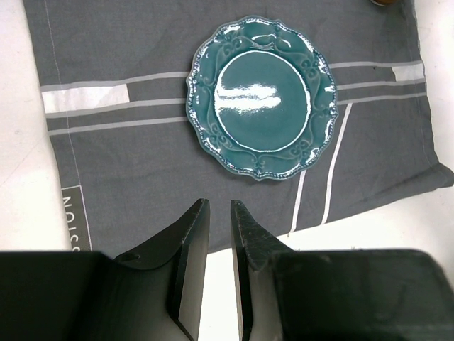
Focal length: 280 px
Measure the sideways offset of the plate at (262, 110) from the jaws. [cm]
Right: 5.0 cm
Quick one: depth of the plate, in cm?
36.1 cm
